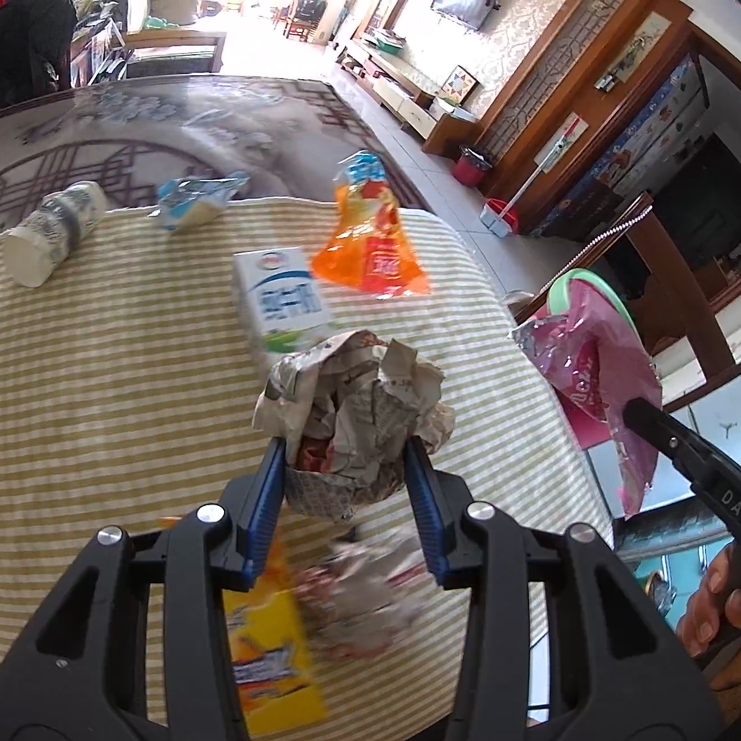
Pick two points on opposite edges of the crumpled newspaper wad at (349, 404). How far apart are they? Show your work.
Real size ≈ 5.7 cm
Opposite edges: (320, 343), (393, 494)
Apparent size = √((393 - 320)² + (494 - 343)²) = 168 px
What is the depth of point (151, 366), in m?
0.205
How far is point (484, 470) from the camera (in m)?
0.258
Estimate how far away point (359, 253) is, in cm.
27.6
